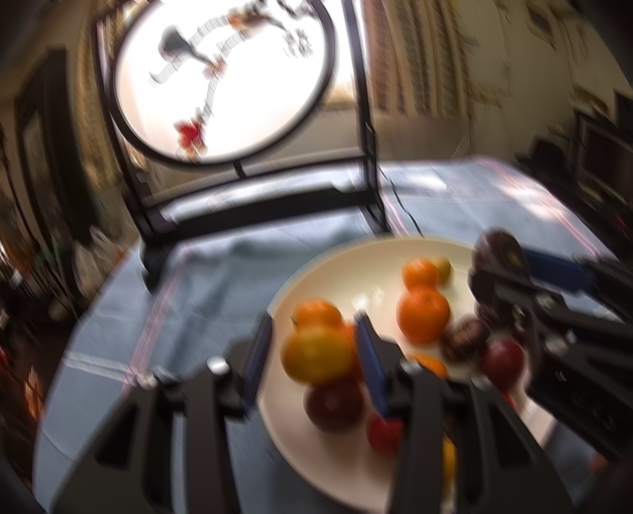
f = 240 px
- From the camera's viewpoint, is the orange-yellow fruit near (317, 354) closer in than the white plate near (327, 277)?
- Yes
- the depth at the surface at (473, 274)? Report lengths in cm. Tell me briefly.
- Roughly 10.2 centimeters.
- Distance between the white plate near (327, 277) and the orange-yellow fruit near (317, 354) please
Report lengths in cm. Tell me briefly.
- Best guess: 12.3 centimeters.
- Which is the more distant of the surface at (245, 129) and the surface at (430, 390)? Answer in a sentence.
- The surface at (245, 129), it's more distant.
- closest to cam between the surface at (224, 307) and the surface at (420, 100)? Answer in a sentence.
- It looks like the surface at (224, 307) is nearer.
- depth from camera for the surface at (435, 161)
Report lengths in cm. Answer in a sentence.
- I'd say 92.6 centimeters.
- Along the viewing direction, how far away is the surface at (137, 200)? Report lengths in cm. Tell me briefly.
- Approximately 28.5 centimeters.
